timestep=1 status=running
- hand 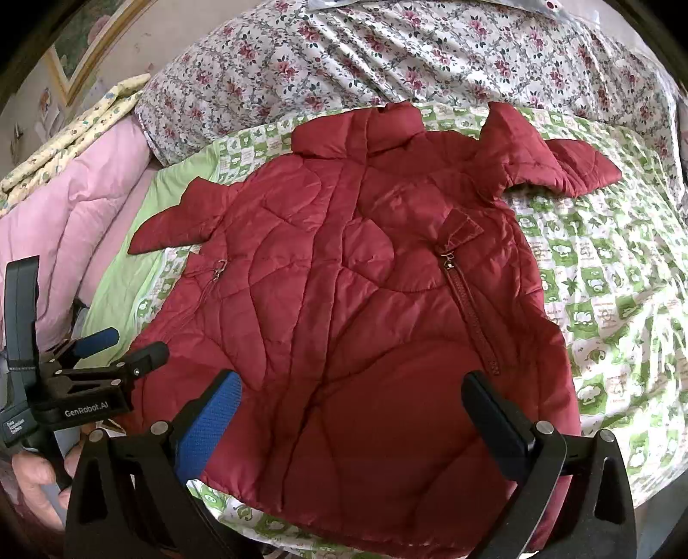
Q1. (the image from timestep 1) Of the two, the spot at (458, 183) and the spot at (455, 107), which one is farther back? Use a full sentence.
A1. Of the spot at (458, 183) and the spot at (455, 107), the camera is farther from the spot at (455, 107).

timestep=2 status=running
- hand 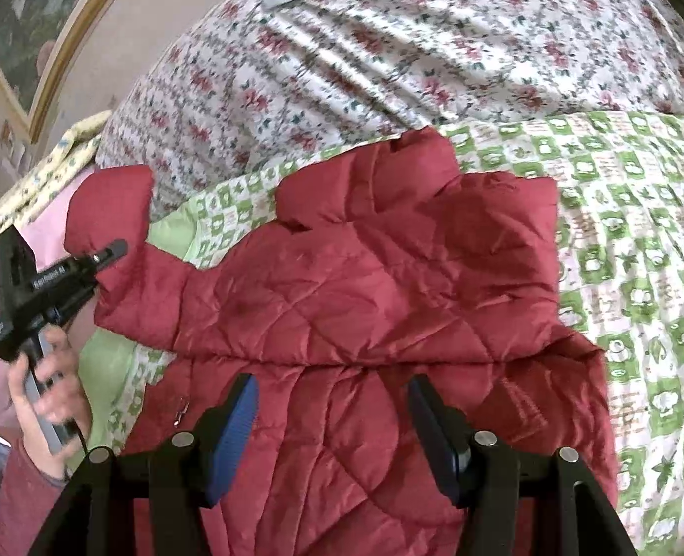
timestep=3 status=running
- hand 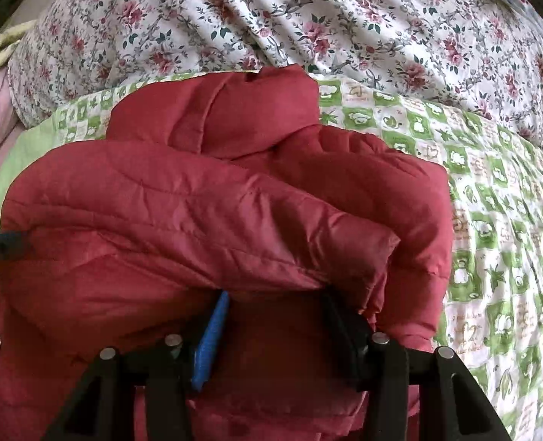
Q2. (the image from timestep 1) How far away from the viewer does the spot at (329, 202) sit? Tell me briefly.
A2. The depth at the spot at (329, 202) is 14.5 inches.

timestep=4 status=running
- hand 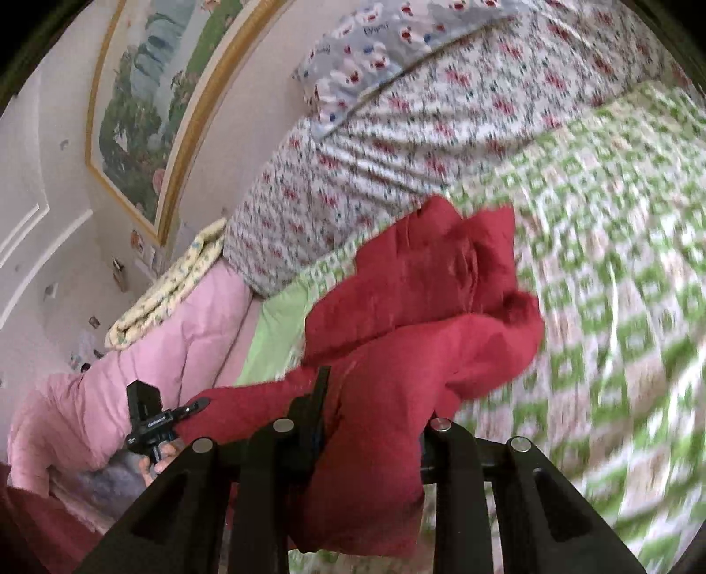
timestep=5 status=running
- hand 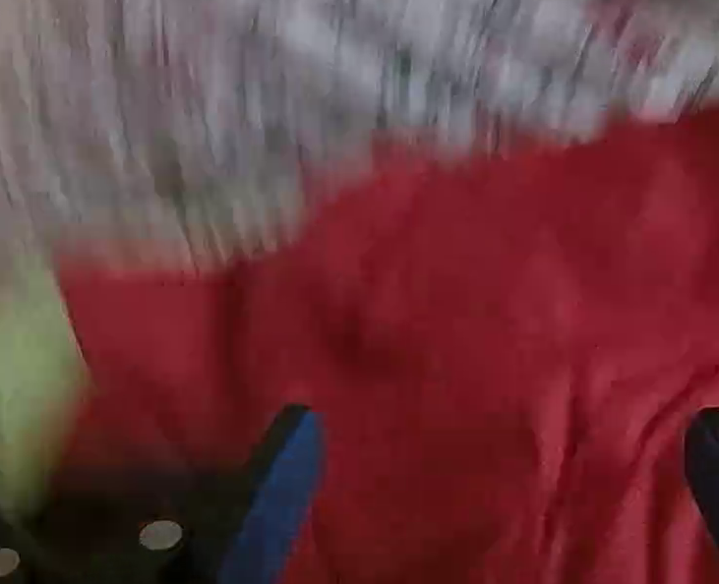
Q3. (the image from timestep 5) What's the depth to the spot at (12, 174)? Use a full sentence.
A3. The camera sees the spot at (12, 174) at a depth of 21.8 inches.

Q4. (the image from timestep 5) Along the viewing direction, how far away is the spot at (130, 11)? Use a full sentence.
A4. The spot at (130, 11) has a depth from the camera of 13.5 inches.

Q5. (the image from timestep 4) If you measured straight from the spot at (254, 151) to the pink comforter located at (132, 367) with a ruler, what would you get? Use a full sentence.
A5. The Euclidean distance from the spot at (254, 151) to the pink comforter located at (132, 367) measures 33.6 inches.

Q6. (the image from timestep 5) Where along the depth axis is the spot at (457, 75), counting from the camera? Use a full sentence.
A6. The camera is separated from the spot at (457, 75) by 12.2 inches.

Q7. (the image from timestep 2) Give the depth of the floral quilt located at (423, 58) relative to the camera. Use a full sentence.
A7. From where the picture was taken, the floral quilt located at (423, 58) is about 13.2 inches away.

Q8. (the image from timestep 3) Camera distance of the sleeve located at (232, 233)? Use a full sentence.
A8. The photo places the sleeve located at (232, 233) at a depth of 4.2 inches.

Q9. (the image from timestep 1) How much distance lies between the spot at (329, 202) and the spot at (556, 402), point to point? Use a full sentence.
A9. The segment joining the spot at (329, 202) and the spot at (556, 402) has a length of 14.2 inches.

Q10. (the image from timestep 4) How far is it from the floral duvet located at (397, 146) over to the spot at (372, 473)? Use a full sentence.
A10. In the real scene, the floral duvet located at (397, 146) and the spot at (372, 473) are separated by 23.7 inches, point to point.

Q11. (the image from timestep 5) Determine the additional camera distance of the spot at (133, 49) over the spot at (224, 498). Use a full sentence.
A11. The spot at (133, 49) sits deeper in the scene than the spot at (224, 498), by 10.9 inches.

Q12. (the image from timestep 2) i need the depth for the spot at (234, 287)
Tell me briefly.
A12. The depth at the spot at (234, 287) is 13.7 inches.

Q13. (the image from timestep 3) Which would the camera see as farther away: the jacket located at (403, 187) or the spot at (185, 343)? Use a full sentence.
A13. Checking the jacket located at (403, 187) against the spot at (185, 343), the farther from the camera turns out to be the jacket located at (403, 187).

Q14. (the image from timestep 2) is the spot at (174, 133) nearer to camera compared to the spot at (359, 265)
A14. no

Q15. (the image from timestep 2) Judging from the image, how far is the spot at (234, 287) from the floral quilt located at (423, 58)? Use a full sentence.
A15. distance from the spot at (234, 287) to the floral quilt located at (423, 58) is roughly 15.8 inches

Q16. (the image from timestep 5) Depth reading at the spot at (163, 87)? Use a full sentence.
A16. Along the camera's viewing axis, the spot at (163, 87) is 14.9 inches out.

